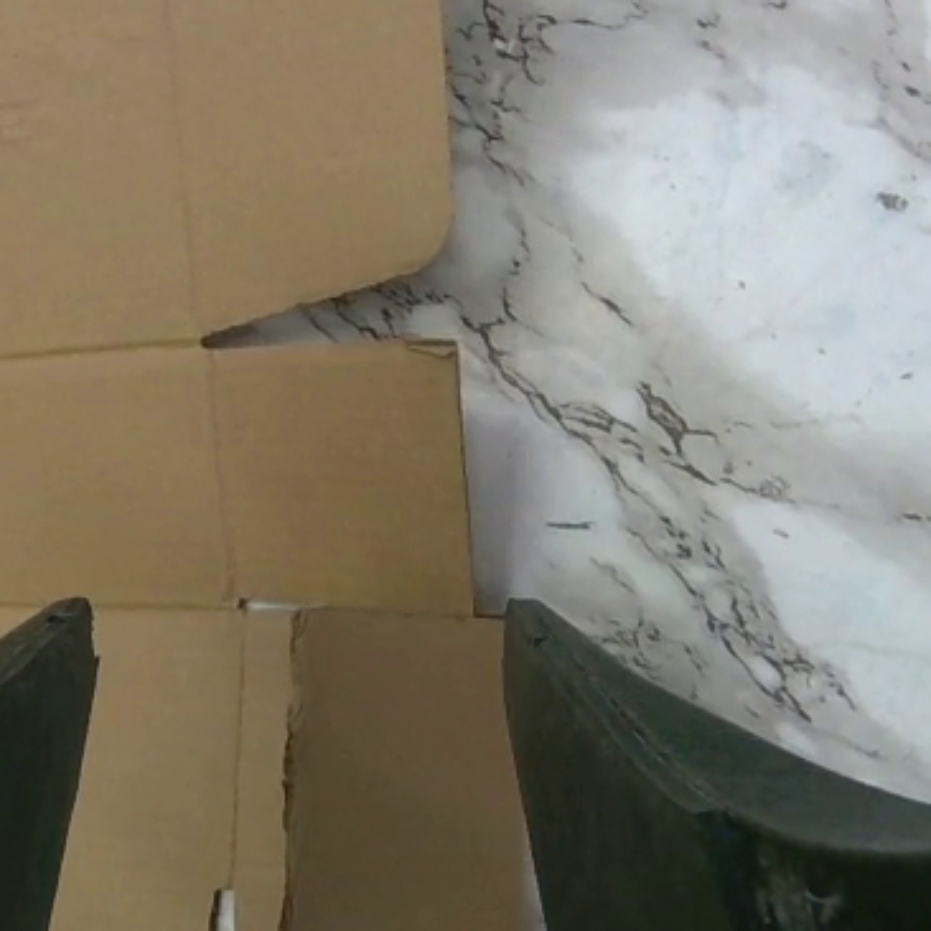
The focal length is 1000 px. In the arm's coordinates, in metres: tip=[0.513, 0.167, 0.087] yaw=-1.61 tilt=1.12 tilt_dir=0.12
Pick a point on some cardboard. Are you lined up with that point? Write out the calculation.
Cardboard: at (372, 716)
Spot straight below the gripper: (402, 649)
Offset right in the image ≈ -0.006 m
Offset up in the image ≈ -0.013 m
Image right, in the arm's axes = (cos(yaw), sin(yaw)) = (cos(-1.61), sin(-1.61)) = (-0.039, -0.999)
Image up, in the arm's axes = (-sin(yaw), cos(yaw)) = (0.999, -0.039)
Move = offset right × image right + offset up × image up = -0.006 × (-0.039, -0.999) + (-0.013) × (0.999, -0.039) = (-0.013, 0.007) m
Goal = tip + move = (0.513, 0.167) + (-0.013, 0.007) = (0.500, 0.174) m
Length of the move = √((-0.013)² + 0.007²) = 0.015 m
Lined up (within 0.02 m)? 0.015 < 0.02, so yes
